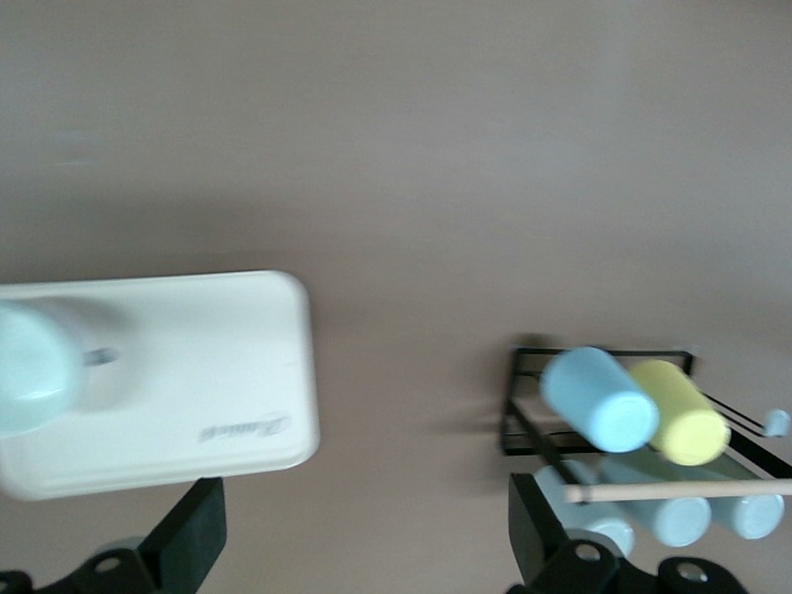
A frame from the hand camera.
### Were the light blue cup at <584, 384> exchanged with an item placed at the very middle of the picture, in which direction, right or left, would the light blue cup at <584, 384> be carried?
left

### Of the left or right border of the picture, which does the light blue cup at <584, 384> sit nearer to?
right

